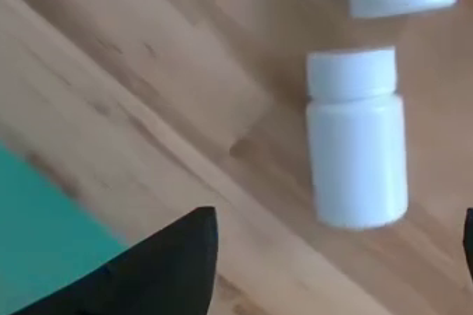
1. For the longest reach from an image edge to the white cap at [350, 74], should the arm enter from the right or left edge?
Left.
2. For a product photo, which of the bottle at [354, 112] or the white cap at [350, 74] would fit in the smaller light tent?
The white cap.
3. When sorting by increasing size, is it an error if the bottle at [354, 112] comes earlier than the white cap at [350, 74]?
Yes.
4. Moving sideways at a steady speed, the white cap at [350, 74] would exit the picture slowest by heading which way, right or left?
Left.
